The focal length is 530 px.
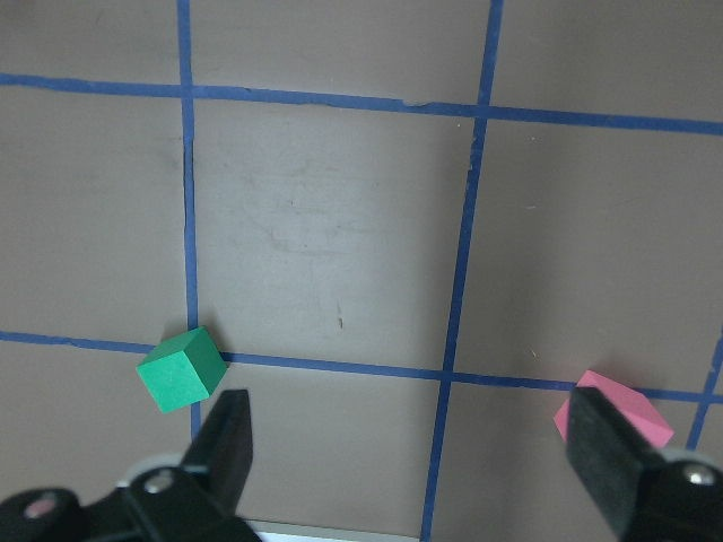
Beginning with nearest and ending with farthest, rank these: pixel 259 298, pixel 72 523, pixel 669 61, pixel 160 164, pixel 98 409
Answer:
pixel 72 523 < pixel 669 61 < pixel 160 164 < pixel 259 298 < pixel 98 409

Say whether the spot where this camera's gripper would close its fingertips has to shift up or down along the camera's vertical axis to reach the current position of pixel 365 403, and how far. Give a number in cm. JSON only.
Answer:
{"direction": "down", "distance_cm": 9.2}

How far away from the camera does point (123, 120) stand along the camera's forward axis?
1.459 ft

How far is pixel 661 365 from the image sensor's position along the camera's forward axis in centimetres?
48.2

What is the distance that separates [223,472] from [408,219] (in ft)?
1.167

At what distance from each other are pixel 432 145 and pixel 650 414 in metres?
0.292

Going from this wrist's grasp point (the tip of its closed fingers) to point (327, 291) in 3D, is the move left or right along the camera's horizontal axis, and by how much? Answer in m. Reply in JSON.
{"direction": "left", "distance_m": 0.051}

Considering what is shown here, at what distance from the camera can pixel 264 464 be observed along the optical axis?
1.778ft

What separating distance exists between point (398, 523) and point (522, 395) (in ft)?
0.637

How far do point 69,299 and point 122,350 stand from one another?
0.068 metres

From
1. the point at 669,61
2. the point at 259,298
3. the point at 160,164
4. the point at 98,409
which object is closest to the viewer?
the point at 669,61

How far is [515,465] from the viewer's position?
52.5 centimetres

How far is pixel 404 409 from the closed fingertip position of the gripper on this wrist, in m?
0.368

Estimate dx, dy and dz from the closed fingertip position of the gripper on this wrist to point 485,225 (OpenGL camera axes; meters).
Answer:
(0.087, 0.076, -0.295)

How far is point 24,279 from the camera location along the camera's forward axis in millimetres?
493

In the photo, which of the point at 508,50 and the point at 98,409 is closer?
the point at 508,50

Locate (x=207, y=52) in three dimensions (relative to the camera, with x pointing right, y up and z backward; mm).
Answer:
(-131, 175, -425)

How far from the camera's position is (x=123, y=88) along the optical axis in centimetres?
43.7

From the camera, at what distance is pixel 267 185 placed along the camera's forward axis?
17.90 inches

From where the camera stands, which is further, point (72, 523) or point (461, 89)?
point (461, 89)

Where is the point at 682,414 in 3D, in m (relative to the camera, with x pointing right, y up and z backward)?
(0.294, -0.137, -0.496)

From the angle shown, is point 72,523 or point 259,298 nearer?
point 72,523

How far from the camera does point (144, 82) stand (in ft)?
1.426

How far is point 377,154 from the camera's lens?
17.37 inches

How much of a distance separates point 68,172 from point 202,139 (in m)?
0.126

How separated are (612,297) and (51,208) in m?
0.505

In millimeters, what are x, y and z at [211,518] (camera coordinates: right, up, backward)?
(-25, -39, -82)
